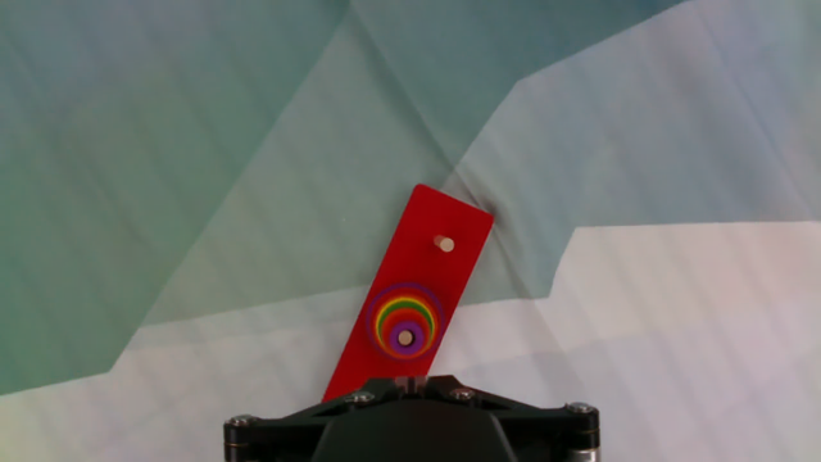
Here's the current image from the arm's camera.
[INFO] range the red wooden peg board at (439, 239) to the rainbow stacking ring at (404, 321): 6cm
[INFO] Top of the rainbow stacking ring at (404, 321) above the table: 7cm
